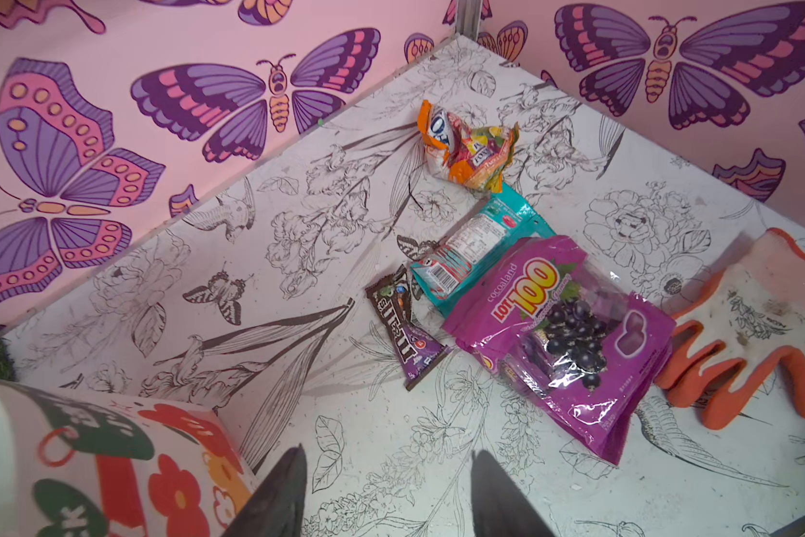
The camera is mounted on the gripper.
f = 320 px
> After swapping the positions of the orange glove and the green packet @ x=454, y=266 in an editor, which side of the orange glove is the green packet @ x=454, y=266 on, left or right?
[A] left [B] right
B
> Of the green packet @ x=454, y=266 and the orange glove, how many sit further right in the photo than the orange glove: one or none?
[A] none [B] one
A
